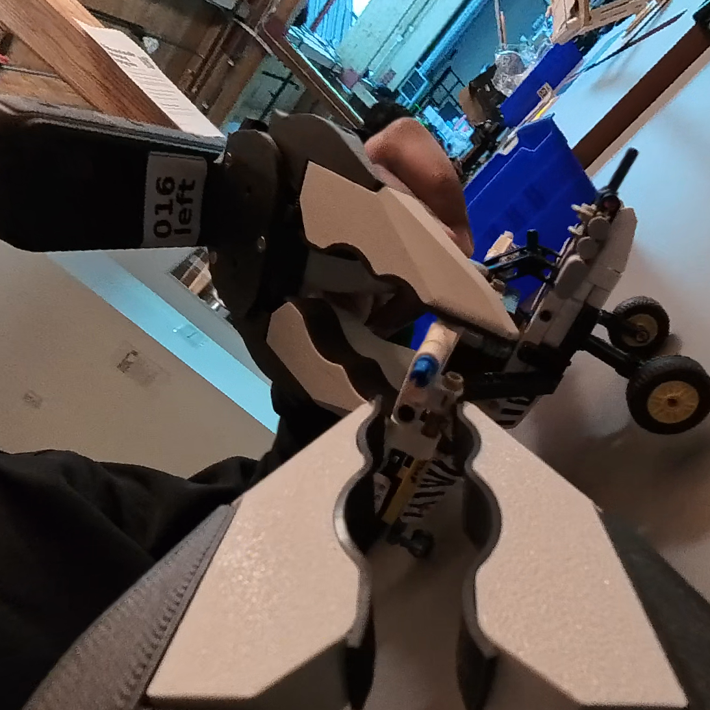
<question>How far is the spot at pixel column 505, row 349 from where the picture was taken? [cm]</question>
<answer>20.1 cm</answer>
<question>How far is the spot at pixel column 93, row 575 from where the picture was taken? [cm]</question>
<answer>34.4 cm</answer>
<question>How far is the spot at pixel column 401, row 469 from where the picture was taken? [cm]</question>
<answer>20.2 cm</answer>
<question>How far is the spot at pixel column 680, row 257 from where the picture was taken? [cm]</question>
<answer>32.2 cm</answer>
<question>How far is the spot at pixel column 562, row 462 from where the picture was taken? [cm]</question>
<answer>25.8 cm</answer>
